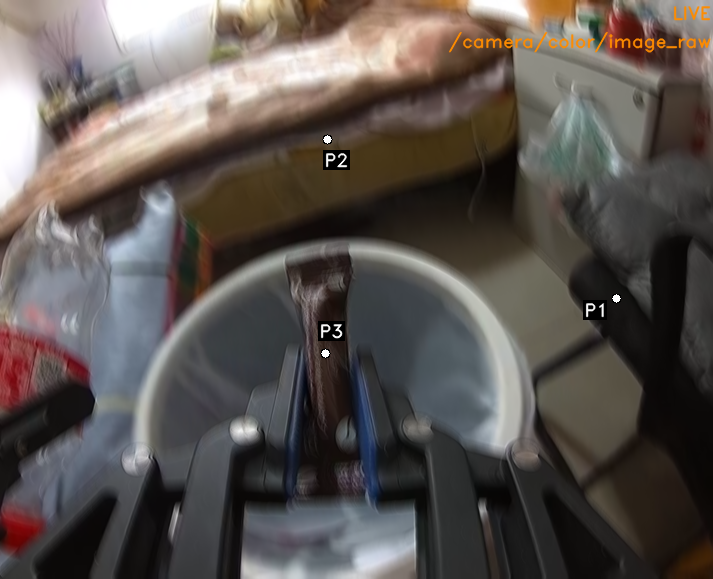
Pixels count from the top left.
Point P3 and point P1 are 0.363 meters apart.
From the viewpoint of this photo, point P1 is 0.318 meters away.
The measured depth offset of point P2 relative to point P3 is 0.603 meters.
